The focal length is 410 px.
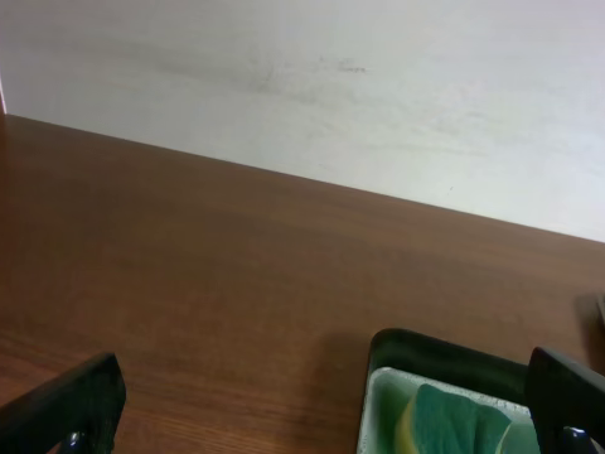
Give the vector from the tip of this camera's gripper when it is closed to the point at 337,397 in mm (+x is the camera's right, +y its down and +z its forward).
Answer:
(20, 90, 200)

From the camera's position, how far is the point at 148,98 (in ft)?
2.036

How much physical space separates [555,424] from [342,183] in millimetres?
560

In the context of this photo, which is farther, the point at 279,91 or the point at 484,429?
the point at 279,91

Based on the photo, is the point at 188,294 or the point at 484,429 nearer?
the point at 484,429

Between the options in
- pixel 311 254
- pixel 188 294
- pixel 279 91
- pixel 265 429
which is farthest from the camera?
pixel 279 91

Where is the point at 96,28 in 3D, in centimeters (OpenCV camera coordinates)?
(-28.7, -27.7, 58.6)

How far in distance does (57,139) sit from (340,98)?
41.3 centimetres

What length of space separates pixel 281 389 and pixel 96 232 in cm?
25.9

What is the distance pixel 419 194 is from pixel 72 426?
1.926 feet

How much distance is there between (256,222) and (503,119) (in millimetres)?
364

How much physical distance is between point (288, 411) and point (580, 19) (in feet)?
1.820

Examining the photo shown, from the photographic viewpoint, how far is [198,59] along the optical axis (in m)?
0.582

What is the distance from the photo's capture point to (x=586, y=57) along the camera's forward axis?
0.494 meters

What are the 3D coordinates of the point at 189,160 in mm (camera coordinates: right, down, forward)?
(-167, -99, 622)

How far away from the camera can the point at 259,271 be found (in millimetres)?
413

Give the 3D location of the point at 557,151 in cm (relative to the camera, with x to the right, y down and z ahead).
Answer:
(36.0, -10.6, 55.1)

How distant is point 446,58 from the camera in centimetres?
52.4

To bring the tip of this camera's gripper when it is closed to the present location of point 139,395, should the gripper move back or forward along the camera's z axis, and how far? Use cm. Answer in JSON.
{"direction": "forward", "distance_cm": 17.9}

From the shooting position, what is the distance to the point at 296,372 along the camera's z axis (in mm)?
309

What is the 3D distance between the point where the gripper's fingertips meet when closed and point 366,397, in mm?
205

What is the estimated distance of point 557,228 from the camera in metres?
0.603

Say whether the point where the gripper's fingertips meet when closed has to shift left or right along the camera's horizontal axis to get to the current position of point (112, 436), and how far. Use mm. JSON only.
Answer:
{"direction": "left", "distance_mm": 48}

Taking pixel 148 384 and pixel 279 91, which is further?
pixel 279 91

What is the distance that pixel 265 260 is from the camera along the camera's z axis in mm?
430

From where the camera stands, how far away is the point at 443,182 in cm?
60.0

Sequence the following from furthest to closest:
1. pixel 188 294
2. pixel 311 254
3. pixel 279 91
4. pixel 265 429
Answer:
pixel 279 91
pixel 311 254
pixel 188 294
pixel 265 429
